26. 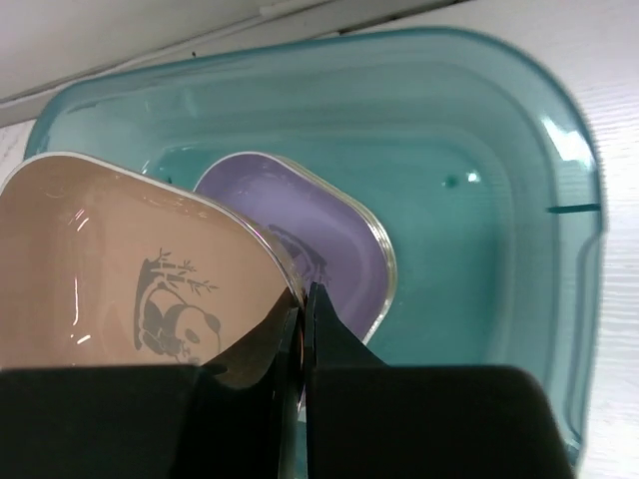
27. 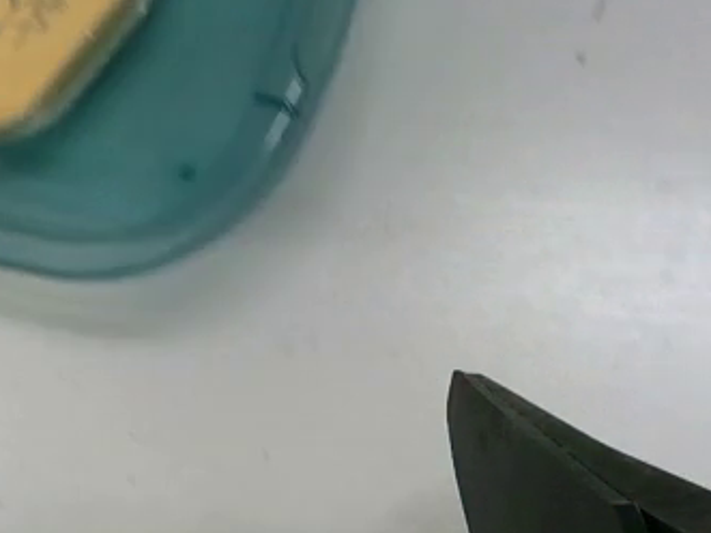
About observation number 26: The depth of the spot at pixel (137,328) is 17.9 cm.
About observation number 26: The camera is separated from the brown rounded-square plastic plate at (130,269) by 17.8 cm.
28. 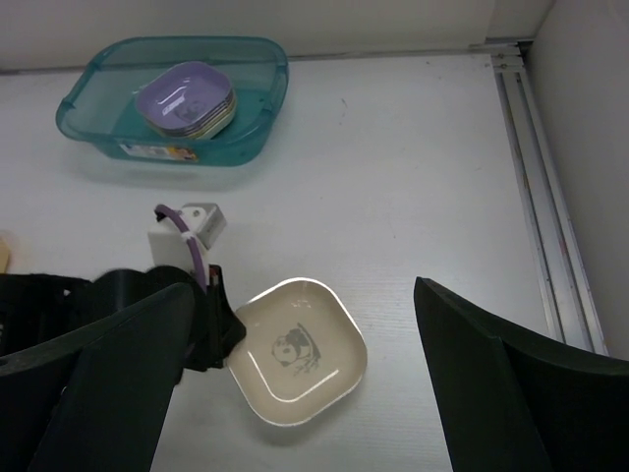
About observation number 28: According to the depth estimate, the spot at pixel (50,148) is 70.0 cm from the camera.
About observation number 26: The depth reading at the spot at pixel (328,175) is 27.8 cm.
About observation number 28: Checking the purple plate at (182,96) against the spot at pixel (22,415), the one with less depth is the spot at pixel (22,415).
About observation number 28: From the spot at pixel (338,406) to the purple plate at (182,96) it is 55.3 cm.
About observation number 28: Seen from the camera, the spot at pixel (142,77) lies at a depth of 74.9 cm.
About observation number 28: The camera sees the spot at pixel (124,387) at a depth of 9.6 cm.
